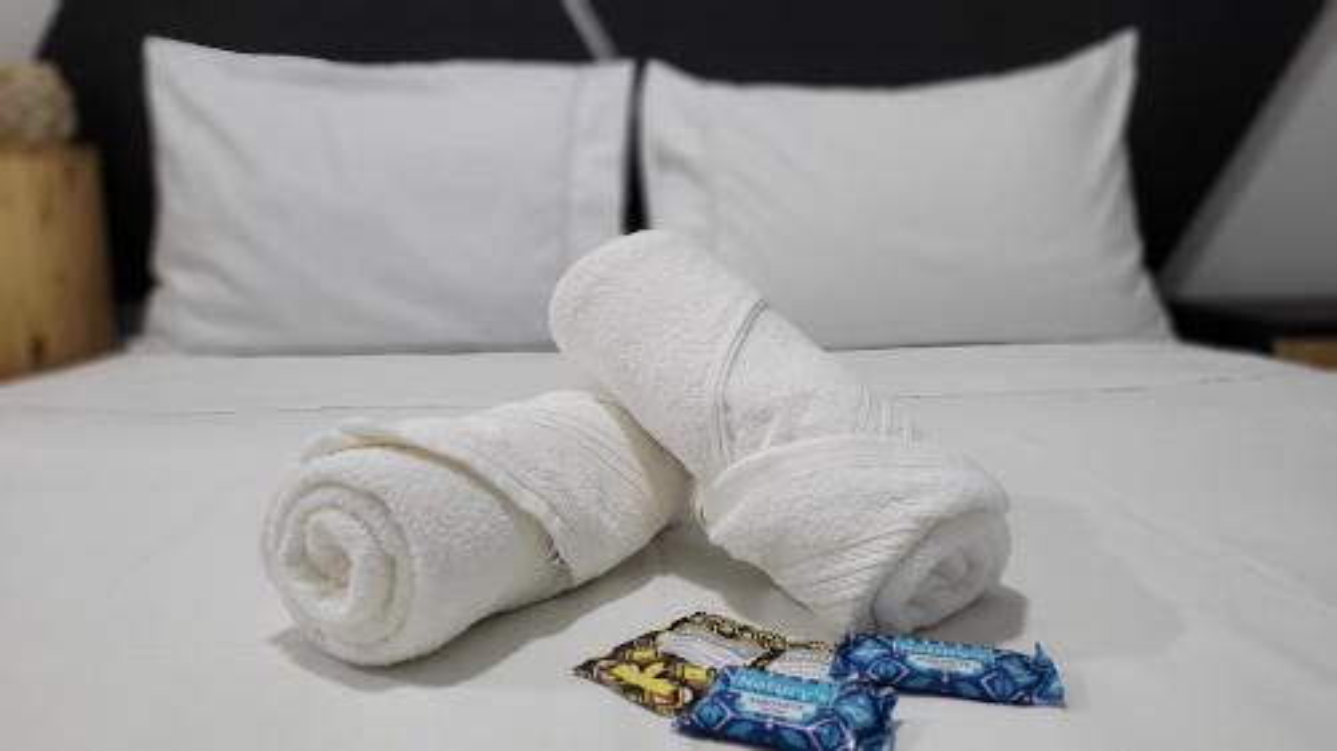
Give me the range from the camera to the towel stack. 88.5 centimetres
Quick one: depth of the blue packaging at (950, 669)? 75.7 centimetres
how long the blue packaging at (950, 669) is? 9.3 centimetres
At what distance from the camera does the gold patterned wrapper appear? 78.0 centimetres
I'm curious how wide the rolled white towel at (782, 442) is. 9.6 centimetres
The gold patterned wrapper — real length? 10.7 centimetres
